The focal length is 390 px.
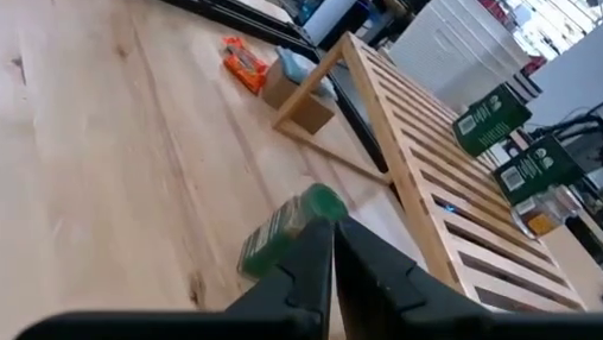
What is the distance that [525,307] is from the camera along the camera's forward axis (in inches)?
11.48

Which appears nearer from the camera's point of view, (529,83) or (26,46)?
(26,46)

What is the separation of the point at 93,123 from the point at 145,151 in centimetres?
5.2

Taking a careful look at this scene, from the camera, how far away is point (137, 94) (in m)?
0.41

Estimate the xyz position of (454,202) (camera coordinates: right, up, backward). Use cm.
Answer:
(13.3, -2.8, -33.6)

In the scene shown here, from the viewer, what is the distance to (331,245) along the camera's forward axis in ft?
0.28

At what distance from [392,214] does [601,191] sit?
129.05 inches

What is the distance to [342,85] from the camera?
0.80 metres

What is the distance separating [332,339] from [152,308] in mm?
182

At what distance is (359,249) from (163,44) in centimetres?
50.2

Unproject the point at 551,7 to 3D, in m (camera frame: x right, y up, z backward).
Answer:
(2.712, 1.757, -4.148)

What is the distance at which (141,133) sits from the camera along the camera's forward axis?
0.39 metres

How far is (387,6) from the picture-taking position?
295.3 centimetres

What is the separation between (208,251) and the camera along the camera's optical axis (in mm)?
349

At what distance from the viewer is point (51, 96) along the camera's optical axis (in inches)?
13.42

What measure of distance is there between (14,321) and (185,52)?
0.40 metres

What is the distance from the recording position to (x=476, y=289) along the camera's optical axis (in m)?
0.26

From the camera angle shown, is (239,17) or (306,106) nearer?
(306,106)

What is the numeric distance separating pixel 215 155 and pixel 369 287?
385 millimetres

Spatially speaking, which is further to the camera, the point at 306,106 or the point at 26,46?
the point at 306,106

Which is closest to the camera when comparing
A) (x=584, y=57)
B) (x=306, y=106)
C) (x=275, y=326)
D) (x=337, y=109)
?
(x=275, y=326)

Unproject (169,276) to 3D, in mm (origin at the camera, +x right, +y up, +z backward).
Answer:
(-106, -85, -309)

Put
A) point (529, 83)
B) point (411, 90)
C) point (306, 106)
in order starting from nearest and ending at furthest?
1. point (411, 90)
2. point (306, 106)
3. point (529, 83)
